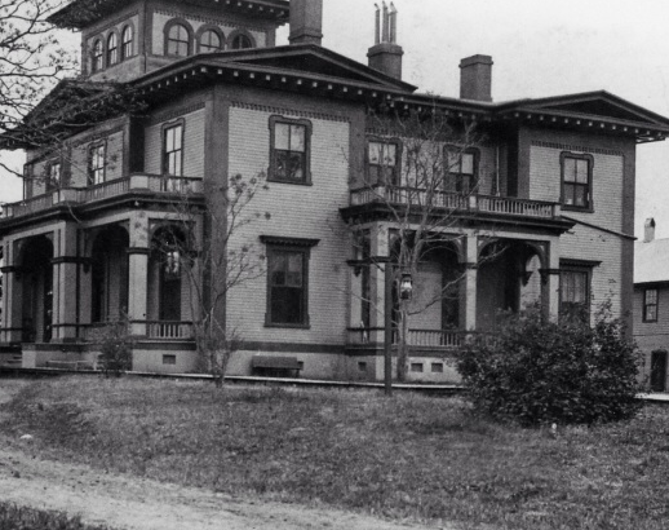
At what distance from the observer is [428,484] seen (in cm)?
1685

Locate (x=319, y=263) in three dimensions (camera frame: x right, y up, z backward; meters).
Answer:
(-0.49, 0.07, -43.42)

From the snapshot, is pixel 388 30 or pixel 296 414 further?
pixel 388 30

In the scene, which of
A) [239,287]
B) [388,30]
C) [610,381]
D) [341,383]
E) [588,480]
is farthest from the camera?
[388,30]

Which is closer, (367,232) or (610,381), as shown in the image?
(610,381)

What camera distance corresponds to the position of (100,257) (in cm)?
4651

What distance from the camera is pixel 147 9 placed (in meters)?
46.8

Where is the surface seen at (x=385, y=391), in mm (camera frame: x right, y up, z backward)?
(1032, -2553, -27233)

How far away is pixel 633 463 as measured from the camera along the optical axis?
678 inches

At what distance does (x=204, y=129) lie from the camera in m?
42.1

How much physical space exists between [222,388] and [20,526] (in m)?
16.7

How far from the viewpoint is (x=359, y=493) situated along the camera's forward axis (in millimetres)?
16301

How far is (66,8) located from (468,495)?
22.7 meters

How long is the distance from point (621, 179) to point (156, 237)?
18715 mm

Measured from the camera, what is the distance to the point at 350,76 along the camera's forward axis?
43.7 m

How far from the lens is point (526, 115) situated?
47621 millimetres

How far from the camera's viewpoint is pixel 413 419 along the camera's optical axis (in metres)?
21.8

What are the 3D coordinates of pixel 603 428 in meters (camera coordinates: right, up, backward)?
(3.98, -2.41, -19.99)

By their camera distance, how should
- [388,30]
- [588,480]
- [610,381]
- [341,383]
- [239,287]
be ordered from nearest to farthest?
1. [588,480]
2. [610,381]
3. [341,383]
4. [239,287]
5. [388,30]

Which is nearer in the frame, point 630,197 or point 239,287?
point 239,287

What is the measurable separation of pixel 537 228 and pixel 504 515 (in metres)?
31.2

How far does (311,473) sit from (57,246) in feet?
94.3

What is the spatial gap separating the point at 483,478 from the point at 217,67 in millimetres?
26138
